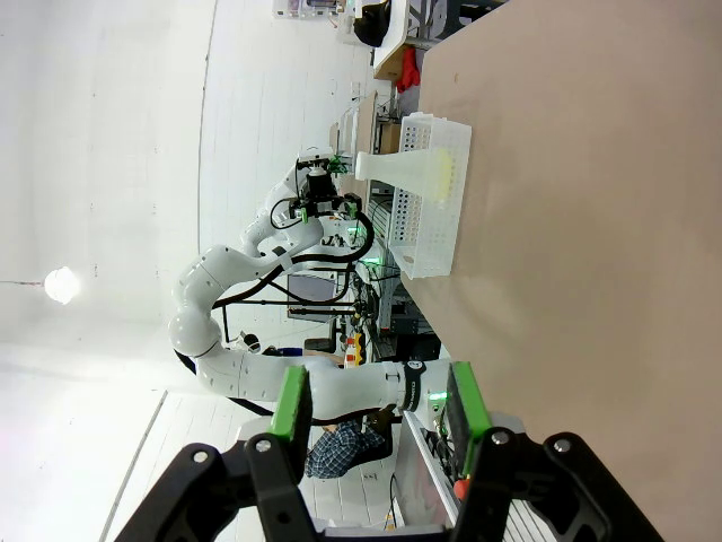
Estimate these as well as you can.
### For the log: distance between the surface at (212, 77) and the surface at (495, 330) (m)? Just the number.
4.16

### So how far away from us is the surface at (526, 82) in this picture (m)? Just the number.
0.46

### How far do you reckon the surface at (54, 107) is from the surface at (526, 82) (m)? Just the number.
4.82

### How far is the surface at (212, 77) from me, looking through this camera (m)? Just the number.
3.66

